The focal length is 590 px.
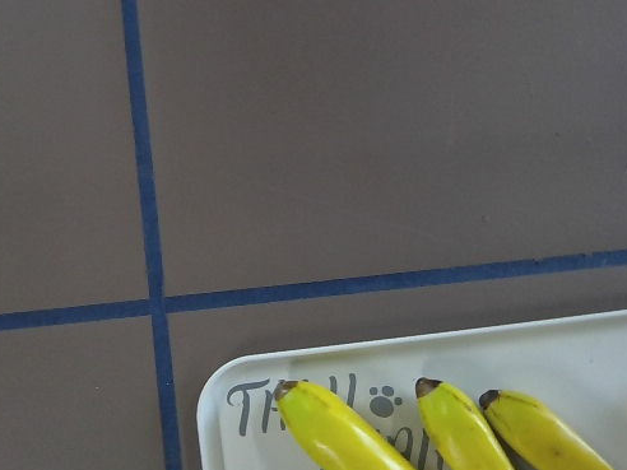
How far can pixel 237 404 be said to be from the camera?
0.36 m

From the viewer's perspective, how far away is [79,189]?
36.2cm

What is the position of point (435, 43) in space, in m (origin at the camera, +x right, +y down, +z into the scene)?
(0.078, -0.122, 0.380)

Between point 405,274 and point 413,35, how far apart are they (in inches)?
6.01

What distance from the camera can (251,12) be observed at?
0.38 meters

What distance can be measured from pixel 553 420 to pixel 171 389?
22.0cm

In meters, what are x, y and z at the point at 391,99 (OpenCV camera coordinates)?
(0.049, -0.086, 0.376)

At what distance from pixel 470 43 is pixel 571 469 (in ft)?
0.85

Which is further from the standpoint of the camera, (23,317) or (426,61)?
(426,61)

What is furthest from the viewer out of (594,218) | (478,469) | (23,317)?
(594,218)

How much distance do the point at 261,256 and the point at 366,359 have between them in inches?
3.53

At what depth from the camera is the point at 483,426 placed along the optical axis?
0.34 m

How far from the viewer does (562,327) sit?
36.9cm

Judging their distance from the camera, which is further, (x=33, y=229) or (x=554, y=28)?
(x=554, y=28)

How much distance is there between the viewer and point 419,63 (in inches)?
14.92

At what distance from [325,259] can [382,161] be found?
7.1 cm

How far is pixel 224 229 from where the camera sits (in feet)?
1.20

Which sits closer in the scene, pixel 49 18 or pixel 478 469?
pixel 478 469

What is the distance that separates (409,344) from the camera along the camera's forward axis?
1.198 ft

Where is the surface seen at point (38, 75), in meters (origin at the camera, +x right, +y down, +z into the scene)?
(-0.173, -0.100, 0.365)

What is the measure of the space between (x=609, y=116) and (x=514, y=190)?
0.08m

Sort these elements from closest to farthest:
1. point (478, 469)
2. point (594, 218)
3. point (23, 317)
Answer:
point (478, 469) → point (23, 317) → point (594, 218)

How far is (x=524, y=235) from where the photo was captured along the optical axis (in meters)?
0.38
